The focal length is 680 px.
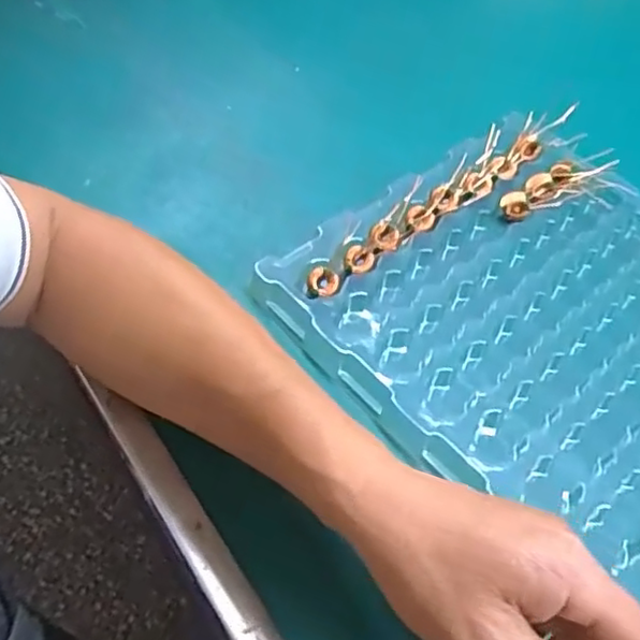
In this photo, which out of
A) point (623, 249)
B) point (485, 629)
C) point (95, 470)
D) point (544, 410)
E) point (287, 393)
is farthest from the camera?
point (95, 470)

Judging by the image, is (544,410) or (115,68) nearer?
(544,410)

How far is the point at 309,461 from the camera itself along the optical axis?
300mm

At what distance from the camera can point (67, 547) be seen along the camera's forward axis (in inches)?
41.18

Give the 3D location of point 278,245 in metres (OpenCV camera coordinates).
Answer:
(-0.030, -0.054, 0.488)

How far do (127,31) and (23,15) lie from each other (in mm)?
97

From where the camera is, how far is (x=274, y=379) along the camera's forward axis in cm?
32.3

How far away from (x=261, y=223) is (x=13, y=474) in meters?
0.801

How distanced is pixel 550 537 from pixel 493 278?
0.235 m

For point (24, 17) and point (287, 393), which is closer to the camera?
point (287, 393)

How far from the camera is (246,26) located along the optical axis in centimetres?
67.1

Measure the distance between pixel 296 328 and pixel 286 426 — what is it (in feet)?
0.425

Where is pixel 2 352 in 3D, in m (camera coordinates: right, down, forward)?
(-0.559, 0.057, 1.204)

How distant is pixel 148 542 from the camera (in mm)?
1031

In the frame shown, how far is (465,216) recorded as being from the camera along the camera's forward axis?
50.0cm

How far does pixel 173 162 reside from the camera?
0.547 metres

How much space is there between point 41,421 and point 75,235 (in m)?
0.883

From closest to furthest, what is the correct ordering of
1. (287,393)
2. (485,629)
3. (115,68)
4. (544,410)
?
(485,629) < (287,393) < (544,410) < (115,68)

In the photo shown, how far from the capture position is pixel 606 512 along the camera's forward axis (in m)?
0.367

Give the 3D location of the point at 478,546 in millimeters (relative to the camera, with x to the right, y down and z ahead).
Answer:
(62, 88, 270)

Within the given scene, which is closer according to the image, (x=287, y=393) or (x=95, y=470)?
(x=287, y=393)

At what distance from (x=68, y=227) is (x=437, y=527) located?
23.8cm

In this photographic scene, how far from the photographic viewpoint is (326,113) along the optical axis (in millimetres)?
601
